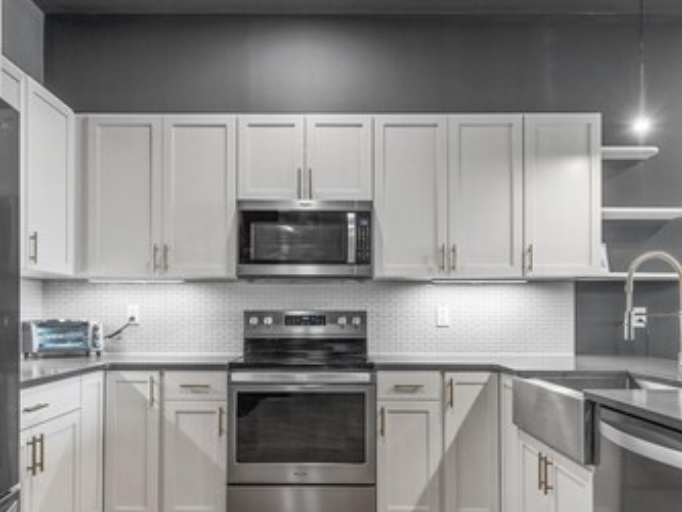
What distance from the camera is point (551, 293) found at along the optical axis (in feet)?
12.7

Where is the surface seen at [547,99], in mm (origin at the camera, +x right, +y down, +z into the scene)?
(1194, -893, 3954)

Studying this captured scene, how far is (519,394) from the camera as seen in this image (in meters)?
2.89

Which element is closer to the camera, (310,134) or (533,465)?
(533,465)

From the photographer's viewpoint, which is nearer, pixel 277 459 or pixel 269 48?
pixel 277 459

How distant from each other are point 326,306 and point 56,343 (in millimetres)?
1478

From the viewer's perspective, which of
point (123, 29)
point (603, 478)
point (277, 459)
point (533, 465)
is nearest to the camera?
point (603, 478)

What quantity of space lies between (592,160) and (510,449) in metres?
1.61

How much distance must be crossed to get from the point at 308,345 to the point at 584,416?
75.0 inches

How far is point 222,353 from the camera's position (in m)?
3.80

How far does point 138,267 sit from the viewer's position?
11.6 feet

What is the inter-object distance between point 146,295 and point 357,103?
166 cm

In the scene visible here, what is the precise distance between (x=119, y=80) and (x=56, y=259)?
48.6 inches

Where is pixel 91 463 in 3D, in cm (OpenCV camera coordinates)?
(-121, 101, 308)

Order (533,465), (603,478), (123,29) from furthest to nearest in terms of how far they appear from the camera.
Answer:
1. (123,29)
2. (533,465)
3. (603,478)

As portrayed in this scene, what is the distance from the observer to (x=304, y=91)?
392 centimetres

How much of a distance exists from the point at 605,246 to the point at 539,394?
1510 millimetres

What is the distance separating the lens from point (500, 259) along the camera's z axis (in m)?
3.59

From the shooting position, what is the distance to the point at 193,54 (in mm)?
3931

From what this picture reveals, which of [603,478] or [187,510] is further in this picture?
[187,510]

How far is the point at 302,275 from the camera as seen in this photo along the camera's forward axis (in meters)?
3.51

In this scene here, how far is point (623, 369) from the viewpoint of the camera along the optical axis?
296 centimetres

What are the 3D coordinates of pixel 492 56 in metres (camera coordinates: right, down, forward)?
(0.87, -1.14, 3.97)
